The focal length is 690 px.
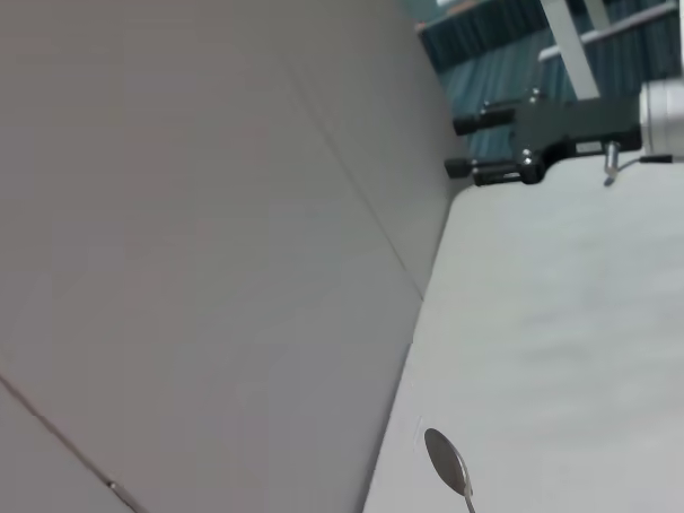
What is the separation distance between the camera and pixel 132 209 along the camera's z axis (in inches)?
17.49

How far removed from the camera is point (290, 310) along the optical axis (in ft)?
1.91

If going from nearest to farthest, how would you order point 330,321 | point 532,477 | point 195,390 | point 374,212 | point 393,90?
point 195,390 → point 532,477 → point 330,321 → point 374,212 → point 393,90

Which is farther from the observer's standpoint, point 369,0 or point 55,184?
point 369,0

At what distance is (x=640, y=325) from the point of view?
0.61 metres

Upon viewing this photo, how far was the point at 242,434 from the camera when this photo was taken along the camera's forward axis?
494 millimetres

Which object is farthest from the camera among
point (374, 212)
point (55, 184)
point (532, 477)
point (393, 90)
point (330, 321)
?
point (393, 90)

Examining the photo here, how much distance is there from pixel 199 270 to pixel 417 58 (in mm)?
595

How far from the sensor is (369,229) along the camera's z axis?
727mm

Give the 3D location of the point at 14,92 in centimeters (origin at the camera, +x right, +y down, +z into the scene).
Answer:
(-18.4, -9.2, 38.7)

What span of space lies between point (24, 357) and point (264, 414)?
0.683 feet

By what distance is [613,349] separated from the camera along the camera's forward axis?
0.60 meters

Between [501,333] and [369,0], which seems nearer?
[501,333]

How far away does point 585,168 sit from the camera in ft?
2.86

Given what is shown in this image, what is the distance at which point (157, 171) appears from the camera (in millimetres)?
472

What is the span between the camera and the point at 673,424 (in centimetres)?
51.4

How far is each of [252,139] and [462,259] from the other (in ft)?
1.19

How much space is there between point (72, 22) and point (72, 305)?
18.4 centimetres

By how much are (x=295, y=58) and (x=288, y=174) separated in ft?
0.42

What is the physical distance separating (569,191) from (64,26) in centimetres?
61.7

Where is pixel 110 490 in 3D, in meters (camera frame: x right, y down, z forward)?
(-0.129, 0.131, 0.385)

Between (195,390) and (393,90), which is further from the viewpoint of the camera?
(393,90)

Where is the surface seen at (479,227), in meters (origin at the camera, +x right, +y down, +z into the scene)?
(0.176, -0.037, 0.886)
